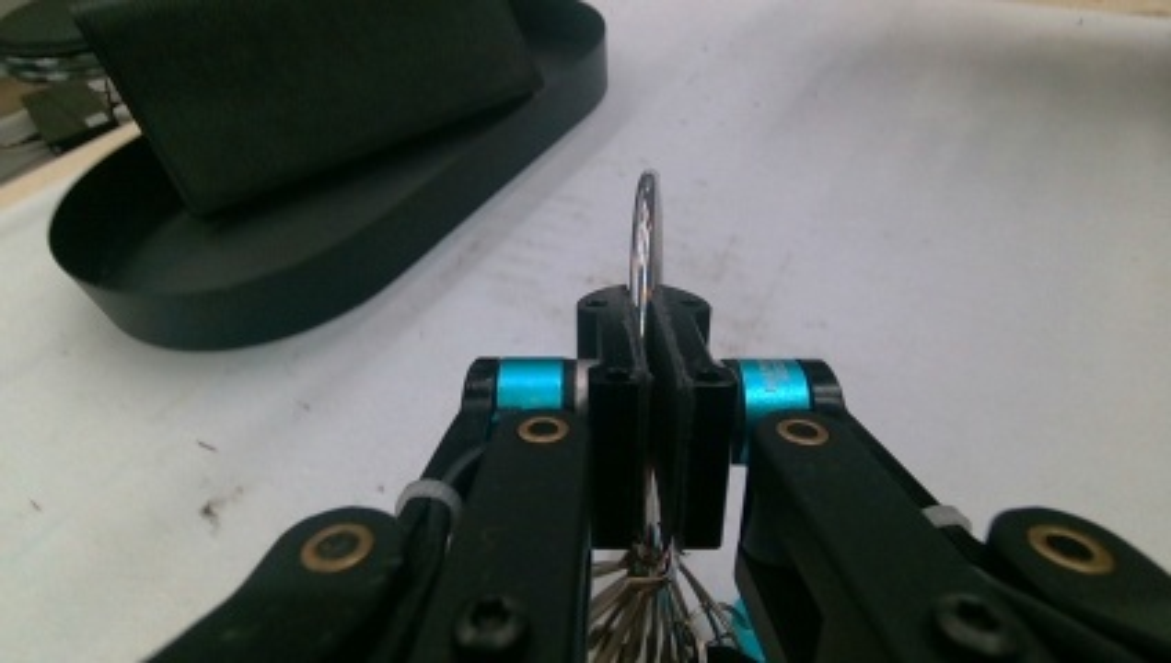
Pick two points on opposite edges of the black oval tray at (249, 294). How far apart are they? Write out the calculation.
Real span ≈ 23.9 cm
Edge pixels: (78, 281), (587, 112)
Span in pixels = sqrt((587 - 78)^2 + (281 - 112)^2) = 536 px
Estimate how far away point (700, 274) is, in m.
0.233
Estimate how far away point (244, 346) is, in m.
0.225
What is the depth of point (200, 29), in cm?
26.2
